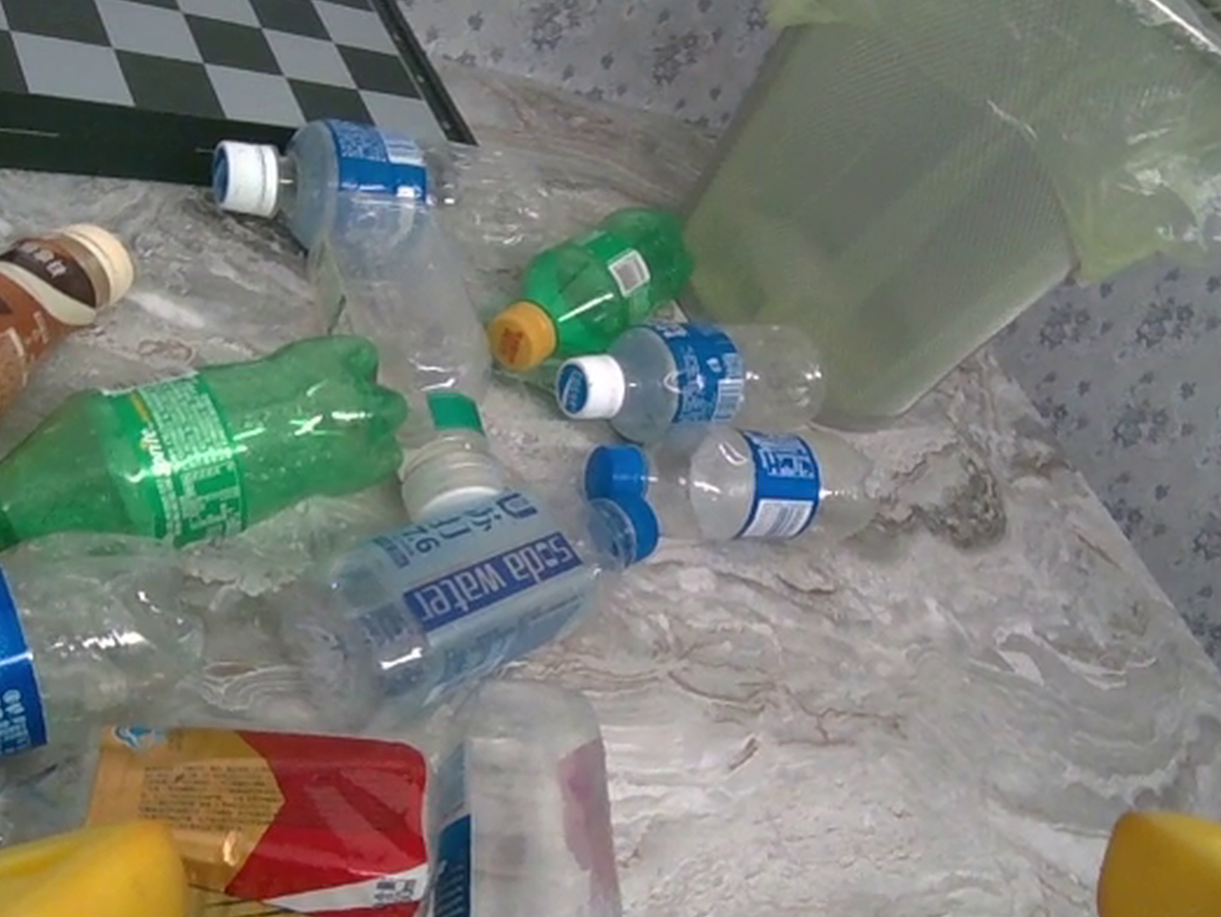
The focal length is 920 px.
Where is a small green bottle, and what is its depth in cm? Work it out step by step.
Position in the image: (602, 279)
Opposite edges: (563, 243), (614, 338)
Apparent span = √((614 − 563)² + (338 − 243)²) = 108 px
Real span ≈ 5.5 cm
Distance = focal length × real span ÷ apparent span = 920 × 5.5 ÷ 108 = 46.9 cm
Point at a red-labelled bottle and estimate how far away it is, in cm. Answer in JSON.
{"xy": [286, 805], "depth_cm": 25.0}
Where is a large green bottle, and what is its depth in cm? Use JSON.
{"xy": [192, 443], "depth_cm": 30.1}
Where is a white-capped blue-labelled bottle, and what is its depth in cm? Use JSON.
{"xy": [345, 185], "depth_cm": 41.8}
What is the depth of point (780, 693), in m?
0.445
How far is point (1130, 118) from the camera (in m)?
0.410
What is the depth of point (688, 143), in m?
0.743
